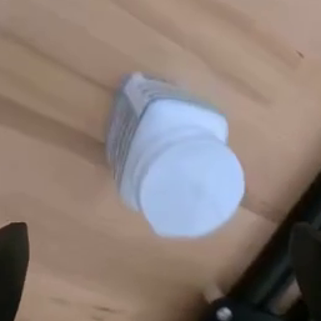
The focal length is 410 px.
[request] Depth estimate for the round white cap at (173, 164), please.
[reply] About 14.6 centimetres
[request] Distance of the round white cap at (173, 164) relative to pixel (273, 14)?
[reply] About 11.6 centimetres
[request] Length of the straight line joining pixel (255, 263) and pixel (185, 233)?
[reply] About 14.2 centimetres
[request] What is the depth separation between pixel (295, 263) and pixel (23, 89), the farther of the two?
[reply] About 9.1 centimetres
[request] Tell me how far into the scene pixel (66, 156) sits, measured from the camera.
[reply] About 21.9 centimetres
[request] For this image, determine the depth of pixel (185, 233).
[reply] About 15.3 centimetres
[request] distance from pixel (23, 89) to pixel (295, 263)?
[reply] About 15.2 centimetres
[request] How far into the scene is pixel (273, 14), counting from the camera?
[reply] About 21.6 centimetres
